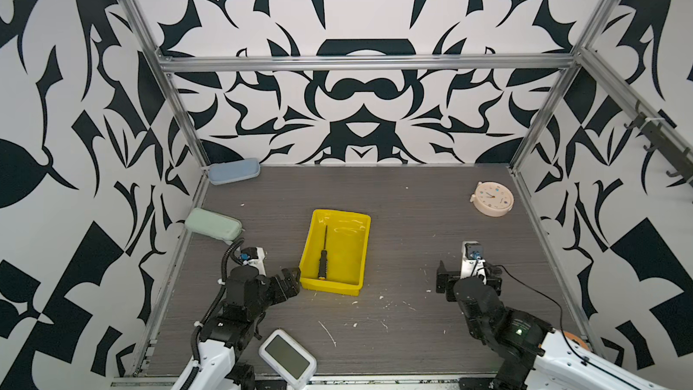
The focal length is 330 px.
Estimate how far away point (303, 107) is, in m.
1.089
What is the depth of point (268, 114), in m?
1.112
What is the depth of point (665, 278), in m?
0.690
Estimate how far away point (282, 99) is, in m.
1.066
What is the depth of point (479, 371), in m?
0.796
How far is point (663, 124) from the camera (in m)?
0.687
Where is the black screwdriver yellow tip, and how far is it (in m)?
(323, 264), 0.945 m
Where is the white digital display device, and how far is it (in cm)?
(282, 351), 78.1 cm
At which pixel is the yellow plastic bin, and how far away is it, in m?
(348, 238), 1.039 m
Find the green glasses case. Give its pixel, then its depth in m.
(216, 224), 1.039 m
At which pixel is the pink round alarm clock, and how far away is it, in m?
(492, 199), 1.101 m
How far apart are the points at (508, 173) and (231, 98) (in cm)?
103.3
